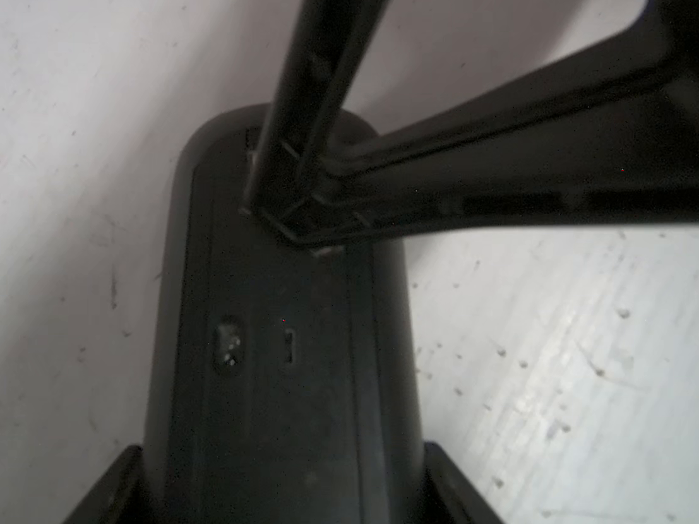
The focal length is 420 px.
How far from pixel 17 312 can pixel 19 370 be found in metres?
0.01

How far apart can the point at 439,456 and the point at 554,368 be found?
36 mm

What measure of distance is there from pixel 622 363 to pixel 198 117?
11.8 centimetres

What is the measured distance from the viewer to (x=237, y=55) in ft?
0.37

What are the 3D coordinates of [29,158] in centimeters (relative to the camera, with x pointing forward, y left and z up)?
(11.0, 9.4, 2.8)

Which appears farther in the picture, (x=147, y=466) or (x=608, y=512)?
(x=608, y=512)

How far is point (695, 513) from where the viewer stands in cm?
10.7

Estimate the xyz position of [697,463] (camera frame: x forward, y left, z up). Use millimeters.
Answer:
(108, -72, -39)

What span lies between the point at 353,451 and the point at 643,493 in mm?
70

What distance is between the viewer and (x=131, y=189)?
0.359 ft

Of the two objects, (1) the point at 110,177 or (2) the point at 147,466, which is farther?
(1) the point at 110,177

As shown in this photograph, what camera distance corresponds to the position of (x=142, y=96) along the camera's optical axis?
112mm

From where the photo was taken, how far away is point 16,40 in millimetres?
113

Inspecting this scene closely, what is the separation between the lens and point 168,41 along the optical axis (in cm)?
11.3

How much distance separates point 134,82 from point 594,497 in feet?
0.49

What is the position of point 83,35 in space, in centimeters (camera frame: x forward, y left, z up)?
(11.3, 8.1, 6.4)

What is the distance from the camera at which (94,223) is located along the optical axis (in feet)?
0.36

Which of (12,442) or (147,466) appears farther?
(12,442)

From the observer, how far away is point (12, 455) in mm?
103

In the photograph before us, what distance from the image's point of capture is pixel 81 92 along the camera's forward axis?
11.2cm

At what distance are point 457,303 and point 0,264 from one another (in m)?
0.12
